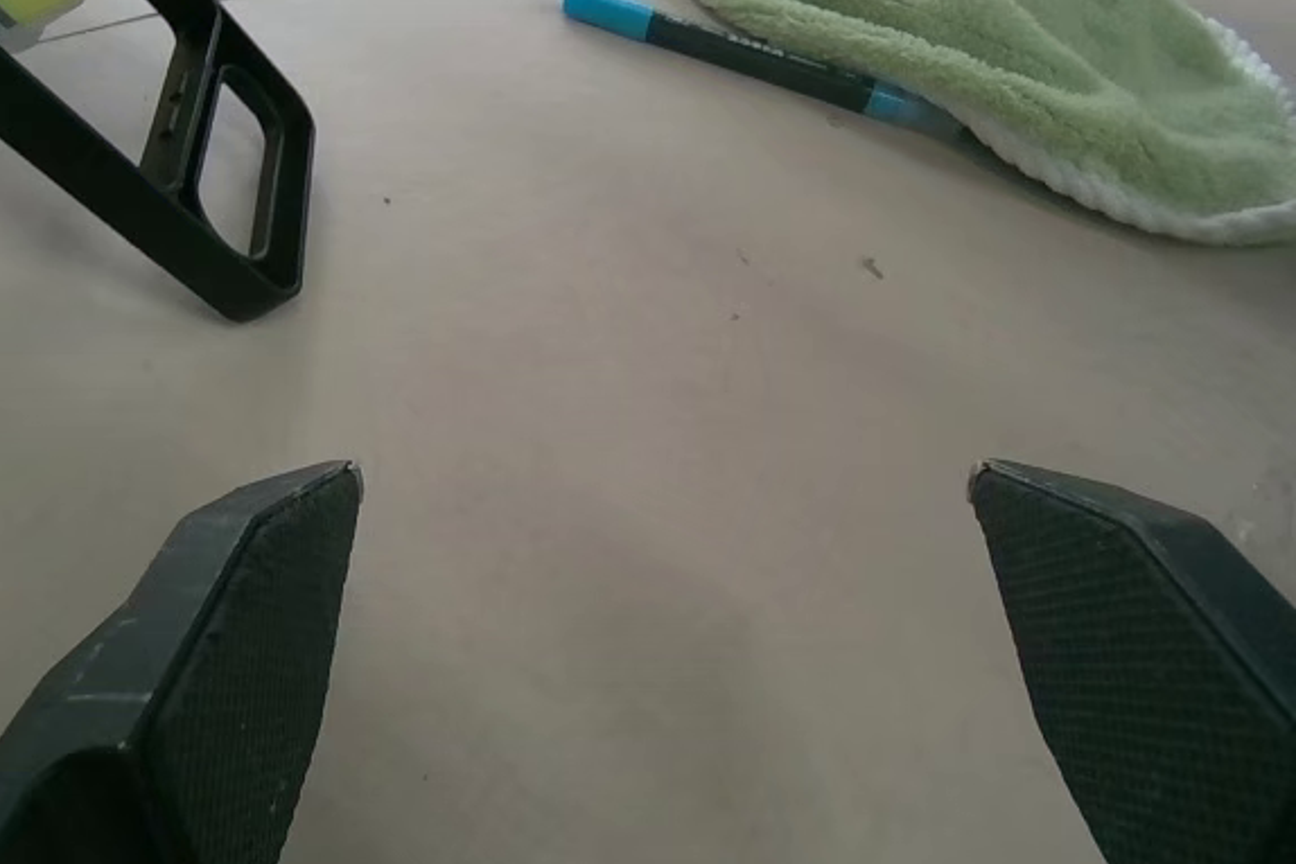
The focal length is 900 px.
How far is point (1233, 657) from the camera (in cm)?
6.1
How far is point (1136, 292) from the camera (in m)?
0.248
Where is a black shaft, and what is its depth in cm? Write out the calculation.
Position in the image: (832, 84)
Opposite edges: (648, 27), (868, 96)
Apparent span = sqrt((868 - 648)^2 + (96 - 27)^2) = 231 px
Actual span: about 7.5 cm
Depth = focal length * actual span / apparent span = 900 * 7.5 / 231 = 29.2 cm
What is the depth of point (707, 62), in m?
0.294
